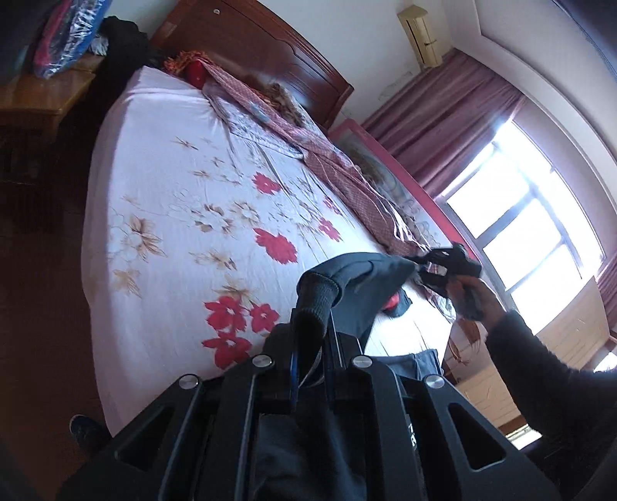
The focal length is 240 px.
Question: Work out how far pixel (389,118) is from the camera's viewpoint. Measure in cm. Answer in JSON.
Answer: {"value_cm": 232.2}

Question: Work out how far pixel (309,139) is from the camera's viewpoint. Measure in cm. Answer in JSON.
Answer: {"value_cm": 112.3}

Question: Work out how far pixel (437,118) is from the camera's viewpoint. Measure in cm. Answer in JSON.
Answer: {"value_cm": 199.8}

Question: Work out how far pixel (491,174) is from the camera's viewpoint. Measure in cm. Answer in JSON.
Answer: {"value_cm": 182.0}

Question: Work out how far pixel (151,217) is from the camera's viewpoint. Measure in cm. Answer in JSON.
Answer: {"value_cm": 26.1}

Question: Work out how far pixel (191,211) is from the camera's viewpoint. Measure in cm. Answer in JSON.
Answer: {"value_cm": 33.1}

